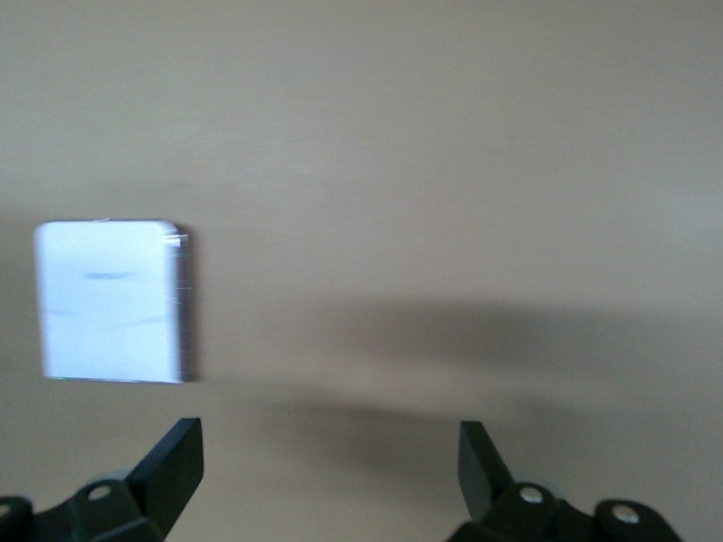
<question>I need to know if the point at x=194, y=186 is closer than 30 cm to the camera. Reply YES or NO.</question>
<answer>YES.</answer>
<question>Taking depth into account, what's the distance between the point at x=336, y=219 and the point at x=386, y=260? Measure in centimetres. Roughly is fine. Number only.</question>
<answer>3</answer>
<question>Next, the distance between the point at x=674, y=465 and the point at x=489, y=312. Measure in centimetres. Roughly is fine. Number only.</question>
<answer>13</answer>
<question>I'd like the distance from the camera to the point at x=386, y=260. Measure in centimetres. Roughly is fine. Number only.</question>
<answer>23</answer>
